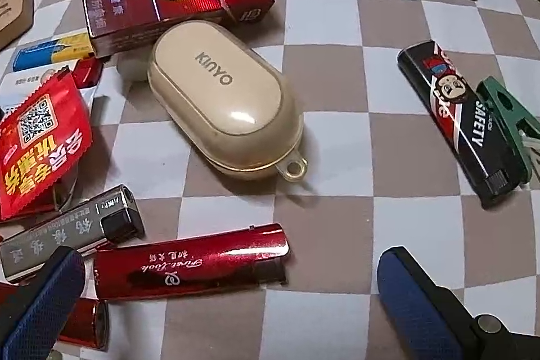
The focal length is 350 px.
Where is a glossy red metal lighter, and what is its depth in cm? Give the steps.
Pixel: (250, 256)
Opposite edges: (188, 238), (195, 293)
Apparent size = √((195 - 188)² + (293 - 238)²) = 55 px
Real size ≈ 2.1 cm
Distance = focal length × real size / apparent size = 350 × 2.1 / 55 = 13.4 cm
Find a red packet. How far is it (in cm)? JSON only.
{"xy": [46, 135], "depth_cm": 15.3}
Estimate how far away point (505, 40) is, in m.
0.15
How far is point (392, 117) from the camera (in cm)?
14.2
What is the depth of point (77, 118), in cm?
15.4
